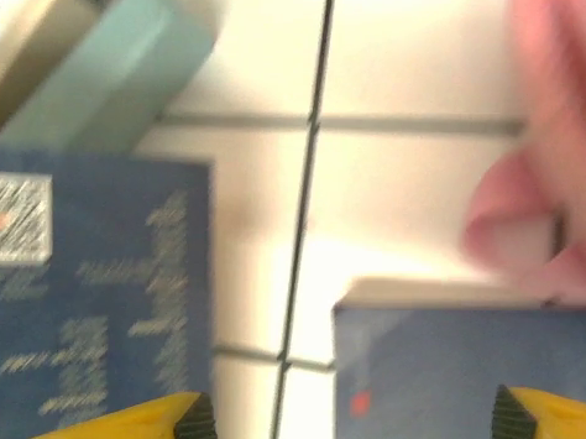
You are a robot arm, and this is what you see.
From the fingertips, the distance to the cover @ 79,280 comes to 10.3 centimeters.
